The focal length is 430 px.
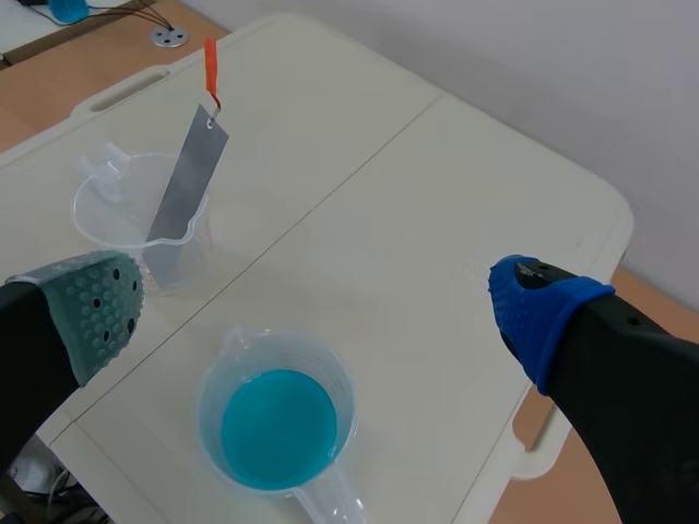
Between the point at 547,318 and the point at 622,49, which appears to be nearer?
the point at 547,318

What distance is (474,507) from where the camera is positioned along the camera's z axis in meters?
0.307

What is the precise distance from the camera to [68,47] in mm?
830

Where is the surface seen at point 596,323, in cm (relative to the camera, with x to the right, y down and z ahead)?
(4.5, 1.2, 7.9)

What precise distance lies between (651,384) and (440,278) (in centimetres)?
33.8

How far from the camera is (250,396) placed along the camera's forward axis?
308mm

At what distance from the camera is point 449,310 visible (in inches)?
15.23

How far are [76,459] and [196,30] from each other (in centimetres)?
89.3

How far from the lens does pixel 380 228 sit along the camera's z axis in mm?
424

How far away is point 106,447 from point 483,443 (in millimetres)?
278

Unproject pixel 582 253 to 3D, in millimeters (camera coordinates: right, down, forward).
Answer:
(233, -6, 436)

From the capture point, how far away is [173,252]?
0.309 metres

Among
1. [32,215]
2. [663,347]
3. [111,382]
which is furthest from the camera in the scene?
[32,215]

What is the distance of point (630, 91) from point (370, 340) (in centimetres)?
47.7

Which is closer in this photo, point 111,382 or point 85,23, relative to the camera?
point 111,382

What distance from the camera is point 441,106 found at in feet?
1.736

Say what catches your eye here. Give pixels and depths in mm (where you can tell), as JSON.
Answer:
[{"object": "blue beaker", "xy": [279, 419]}, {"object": "plate", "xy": [185, 191], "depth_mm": 324}]

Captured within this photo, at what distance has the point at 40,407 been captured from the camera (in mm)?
82
